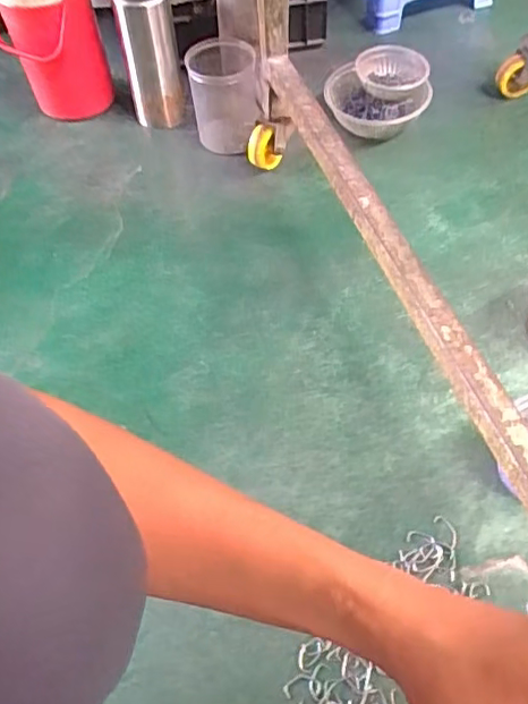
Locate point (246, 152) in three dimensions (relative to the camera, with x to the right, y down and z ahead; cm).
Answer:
(-2.6, -31.4, 103.0)

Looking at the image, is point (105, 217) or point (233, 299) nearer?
point (233, 299)

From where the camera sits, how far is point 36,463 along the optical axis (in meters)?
0.167

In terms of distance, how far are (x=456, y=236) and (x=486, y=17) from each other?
27.10 inches

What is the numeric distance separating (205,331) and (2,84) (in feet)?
2.197

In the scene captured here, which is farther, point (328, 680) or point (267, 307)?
point (267, 307)

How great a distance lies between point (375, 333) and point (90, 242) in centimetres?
43.1

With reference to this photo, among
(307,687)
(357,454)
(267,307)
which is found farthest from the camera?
(267,307)

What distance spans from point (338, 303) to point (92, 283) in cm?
33.6

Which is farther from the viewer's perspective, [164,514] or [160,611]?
[160,611]

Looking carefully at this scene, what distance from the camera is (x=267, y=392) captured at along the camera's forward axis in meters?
0.789

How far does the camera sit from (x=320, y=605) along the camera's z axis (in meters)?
0.295

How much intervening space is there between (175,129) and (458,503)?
762 millimetres

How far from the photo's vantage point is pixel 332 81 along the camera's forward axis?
110.9 cm

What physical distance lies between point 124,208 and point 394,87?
0.477 metres

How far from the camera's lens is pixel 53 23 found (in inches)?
36.60

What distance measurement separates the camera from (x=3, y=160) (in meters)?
1.055

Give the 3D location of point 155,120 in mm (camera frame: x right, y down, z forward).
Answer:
(-179, -386, 1105)

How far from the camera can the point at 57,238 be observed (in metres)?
0.956

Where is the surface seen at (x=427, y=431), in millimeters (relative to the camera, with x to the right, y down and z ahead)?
(189, 92, 733)

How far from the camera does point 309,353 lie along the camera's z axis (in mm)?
814

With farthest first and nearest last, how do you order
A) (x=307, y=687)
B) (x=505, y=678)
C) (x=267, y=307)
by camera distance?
(x=267, y=307)
(x=307, y=687)
(x=505, y=678)

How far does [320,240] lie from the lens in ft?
3.017
